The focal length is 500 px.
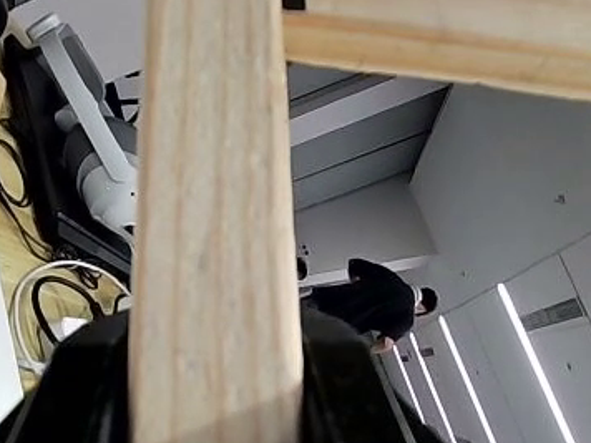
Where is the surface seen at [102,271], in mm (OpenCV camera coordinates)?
(-236, 59, 586)

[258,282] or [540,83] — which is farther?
[540,83]

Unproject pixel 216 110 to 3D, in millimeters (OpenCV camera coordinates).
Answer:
(-13, -17, 81)

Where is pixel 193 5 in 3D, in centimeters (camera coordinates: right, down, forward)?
(-1.8, -3.6, 8.9)

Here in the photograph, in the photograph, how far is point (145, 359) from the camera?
6.3 centimetres

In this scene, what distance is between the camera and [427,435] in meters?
0.061

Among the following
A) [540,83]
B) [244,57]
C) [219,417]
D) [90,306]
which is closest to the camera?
[219,417]

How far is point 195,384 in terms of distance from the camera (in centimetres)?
6.2

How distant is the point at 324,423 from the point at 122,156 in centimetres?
53.6

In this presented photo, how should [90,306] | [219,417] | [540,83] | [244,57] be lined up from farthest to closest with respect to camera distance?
[90,306] → [540,83] → [244,57] → [219,417]

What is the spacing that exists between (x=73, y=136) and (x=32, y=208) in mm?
101

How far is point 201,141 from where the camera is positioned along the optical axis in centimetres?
7.9

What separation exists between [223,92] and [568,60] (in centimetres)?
7.3

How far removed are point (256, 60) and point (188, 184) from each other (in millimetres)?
25

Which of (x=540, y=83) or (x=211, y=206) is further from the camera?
(x=540, y=83)

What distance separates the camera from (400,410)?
0.208 ft

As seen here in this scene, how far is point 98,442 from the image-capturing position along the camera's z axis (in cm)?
5.5

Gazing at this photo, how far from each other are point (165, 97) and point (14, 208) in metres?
0.466

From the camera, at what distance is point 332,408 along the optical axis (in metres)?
0.061

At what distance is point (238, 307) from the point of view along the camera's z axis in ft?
0.222

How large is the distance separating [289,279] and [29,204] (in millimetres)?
514

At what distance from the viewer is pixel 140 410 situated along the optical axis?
2.38 inches

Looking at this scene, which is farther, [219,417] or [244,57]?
[244,57]
